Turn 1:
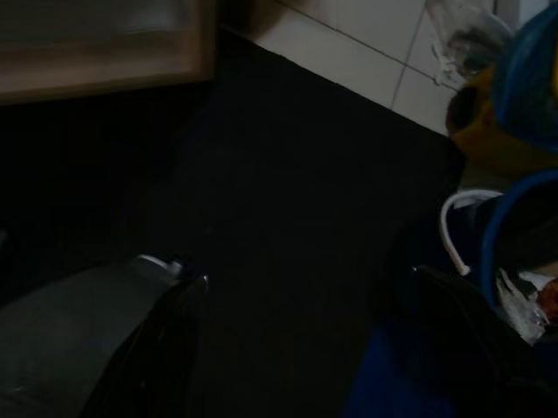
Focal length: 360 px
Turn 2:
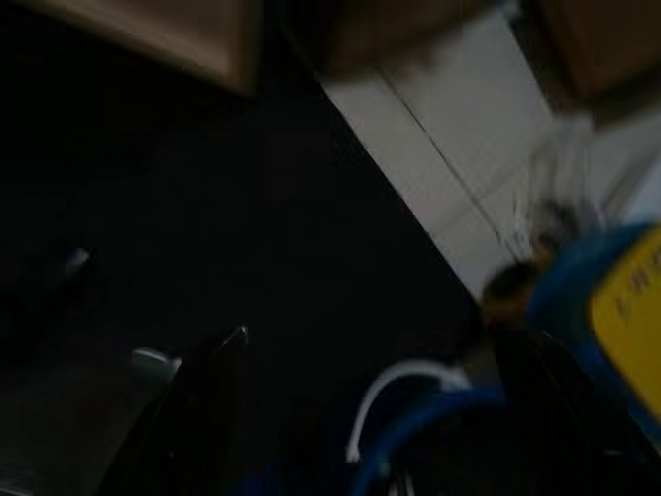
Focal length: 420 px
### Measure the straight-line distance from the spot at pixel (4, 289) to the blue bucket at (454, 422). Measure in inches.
23.6 inches

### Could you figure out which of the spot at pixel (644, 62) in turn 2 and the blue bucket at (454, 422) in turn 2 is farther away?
the spot at pixel (644, 62) in turn 2

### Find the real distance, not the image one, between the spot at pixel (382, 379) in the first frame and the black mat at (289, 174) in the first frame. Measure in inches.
16.7 inches

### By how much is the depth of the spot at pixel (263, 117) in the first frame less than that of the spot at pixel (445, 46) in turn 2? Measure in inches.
4.4 inches

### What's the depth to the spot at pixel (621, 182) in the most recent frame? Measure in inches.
33.3 inches

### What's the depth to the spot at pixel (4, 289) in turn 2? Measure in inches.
22.1 inches

